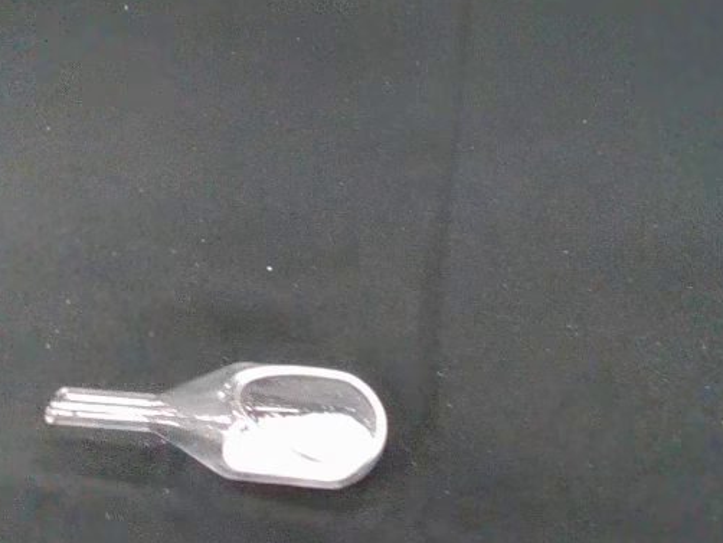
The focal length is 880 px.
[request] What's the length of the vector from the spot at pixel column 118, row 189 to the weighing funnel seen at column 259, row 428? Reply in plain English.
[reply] Just about 13.8 cm.
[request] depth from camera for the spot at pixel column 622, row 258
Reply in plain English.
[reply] Depth: 32.6 cm.
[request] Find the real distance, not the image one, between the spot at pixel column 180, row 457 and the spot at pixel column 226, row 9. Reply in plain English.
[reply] Just about 24.4 cm.
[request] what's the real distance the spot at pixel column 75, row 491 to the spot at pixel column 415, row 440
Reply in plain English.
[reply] Approximately 10.6 cm.
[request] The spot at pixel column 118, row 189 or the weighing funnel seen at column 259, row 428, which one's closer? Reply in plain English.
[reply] Should be the weighing funnel seen at column 259, row 428.
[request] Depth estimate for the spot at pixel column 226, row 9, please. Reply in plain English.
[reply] The camera is 43.5 cm from the spot at pixel column 226, row 9.
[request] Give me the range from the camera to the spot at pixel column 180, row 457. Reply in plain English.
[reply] Its depth is about 27.9 cm.
